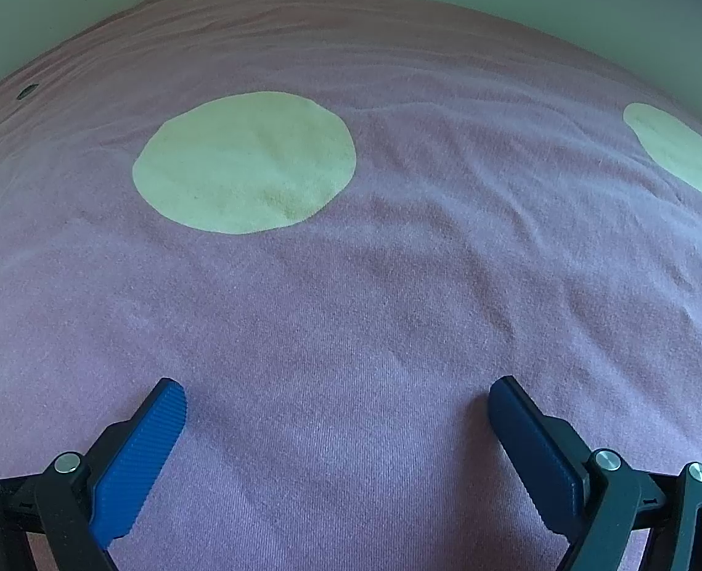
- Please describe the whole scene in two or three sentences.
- A slightly wrinkled pinkish-purple cloth with pale yellow-green round spots fills most of the view. The open fingers of a black gripper with blue pads reach in from the bottom, and there is nothing between them except the cloth. A plain pale green surface shows at the top corners.
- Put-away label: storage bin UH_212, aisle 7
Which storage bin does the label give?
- UH_212
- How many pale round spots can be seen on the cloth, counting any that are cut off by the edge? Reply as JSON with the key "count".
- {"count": 2}
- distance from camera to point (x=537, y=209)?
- approximately 155 mm
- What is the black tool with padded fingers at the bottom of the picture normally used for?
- It is used for grasping and holding objects.
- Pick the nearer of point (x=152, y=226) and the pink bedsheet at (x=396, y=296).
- the pink bedsheet at (x=396, y=296)
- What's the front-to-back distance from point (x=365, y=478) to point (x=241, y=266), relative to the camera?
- approximately 44 mm
